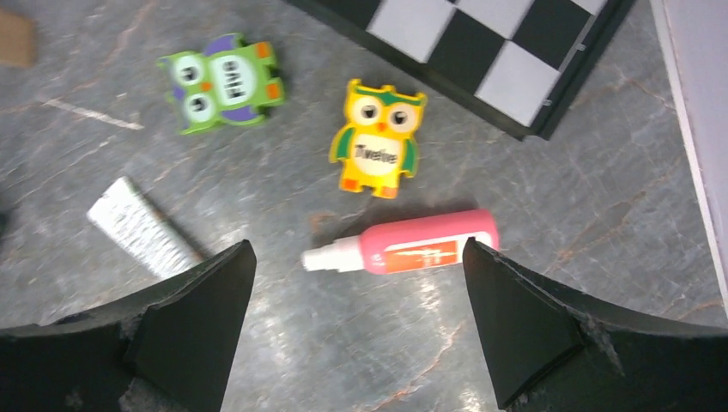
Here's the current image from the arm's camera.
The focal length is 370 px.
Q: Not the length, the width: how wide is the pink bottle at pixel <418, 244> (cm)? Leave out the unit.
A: 3.1
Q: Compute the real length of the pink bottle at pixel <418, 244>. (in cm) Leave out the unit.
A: 12.5
